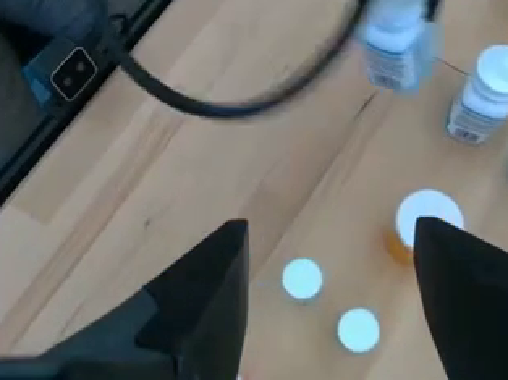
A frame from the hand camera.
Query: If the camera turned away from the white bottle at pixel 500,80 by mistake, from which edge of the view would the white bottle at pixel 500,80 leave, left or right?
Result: right
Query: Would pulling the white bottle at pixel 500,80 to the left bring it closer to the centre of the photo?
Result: yes
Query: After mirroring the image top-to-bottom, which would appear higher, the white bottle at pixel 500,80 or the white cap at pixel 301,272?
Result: the white cap
